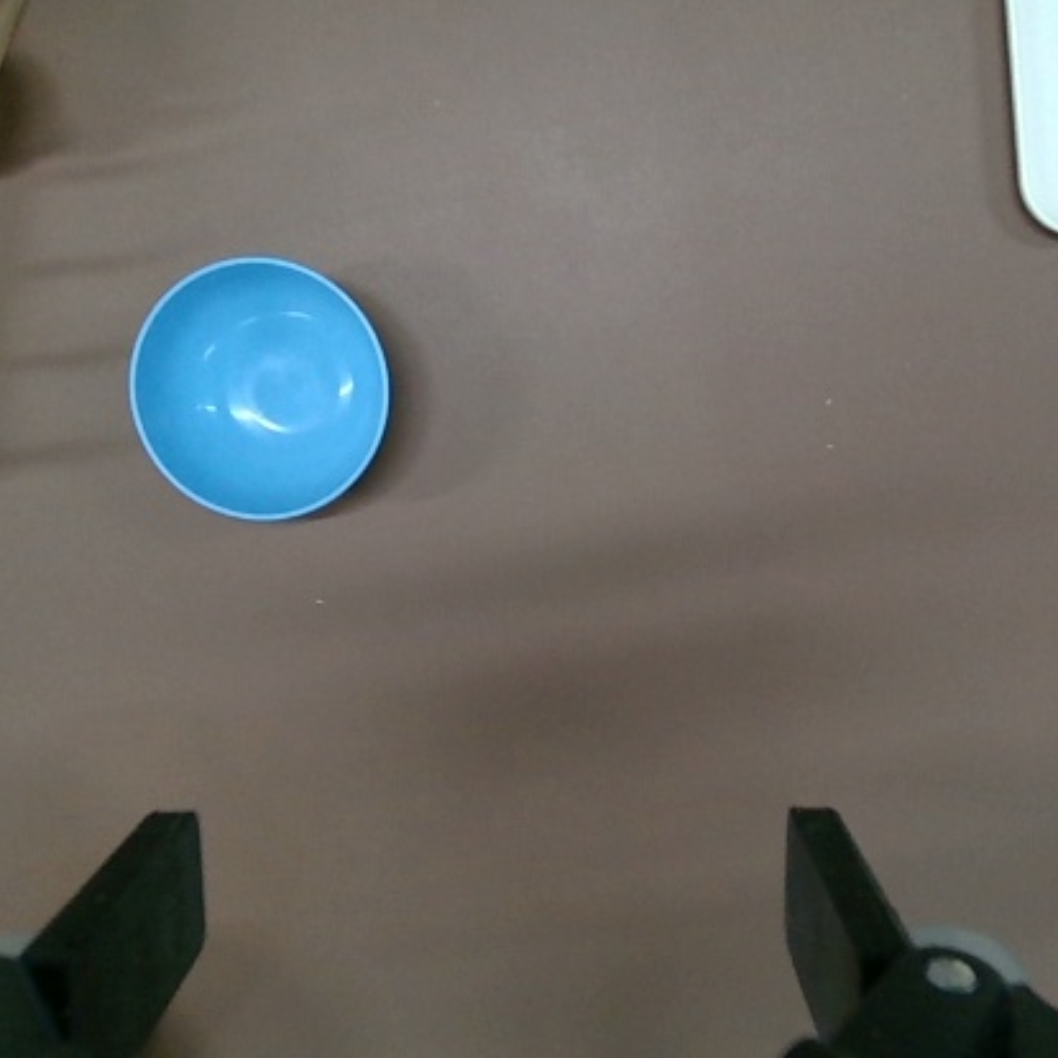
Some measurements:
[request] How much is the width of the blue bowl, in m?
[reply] Probably around 0.136 m.
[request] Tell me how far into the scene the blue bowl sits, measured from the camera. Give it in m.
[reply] Depth: 0.547 m.
